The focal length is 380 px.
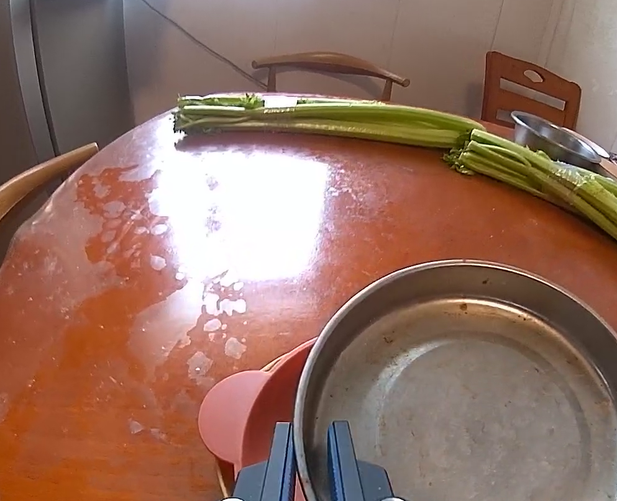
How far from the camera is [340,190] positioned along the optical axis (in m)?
0.371

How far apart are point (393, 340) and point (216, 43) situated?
1.256 meters

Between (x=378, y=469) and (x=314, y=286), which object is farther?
(x=314, y=286)

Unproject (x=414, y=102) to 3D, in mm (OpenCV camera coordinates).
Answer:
(382, -569, 1312)

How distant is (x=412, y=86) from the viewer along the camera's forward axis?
1272 millimetres

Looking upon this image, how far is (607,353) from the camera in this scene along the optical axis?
118 mm

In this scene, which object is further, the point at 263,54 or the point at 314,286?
the point at 263,54

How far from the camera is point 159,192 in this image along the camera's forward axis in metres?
0.348

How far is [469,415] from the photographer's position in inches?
4.76

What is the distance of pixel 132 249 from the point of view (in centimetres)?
27.9

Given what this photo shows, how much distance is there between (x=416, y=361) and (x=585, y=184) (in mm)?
419

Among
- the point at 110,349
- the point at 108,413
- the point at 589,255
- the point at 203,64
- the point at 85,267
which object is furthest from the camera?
the point at 203,64

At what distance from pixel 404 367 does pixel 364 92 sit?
1.283 m

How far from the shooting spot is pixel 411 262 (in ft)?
0.964

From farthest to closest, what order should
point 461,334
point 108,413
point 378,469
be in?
point 108,413
point 461,334
point 378,469

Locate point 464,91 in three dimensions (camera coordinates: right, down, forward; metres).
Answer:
(0.578, -0.639, 1.292)

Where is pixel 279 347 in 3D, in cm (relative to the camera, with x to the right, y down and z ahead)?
(-1.7, 5.7, 21.9)

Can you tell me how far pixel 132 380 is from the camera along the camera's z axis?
190 millimetres

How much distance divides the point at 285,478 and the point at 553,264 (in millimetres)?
353

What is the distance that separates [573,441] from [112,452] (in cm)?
21.3

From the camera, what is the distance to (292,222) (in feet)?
1.052

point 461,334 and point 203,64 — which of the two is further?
point 203,64

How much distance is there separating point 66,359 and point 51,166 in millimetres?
444
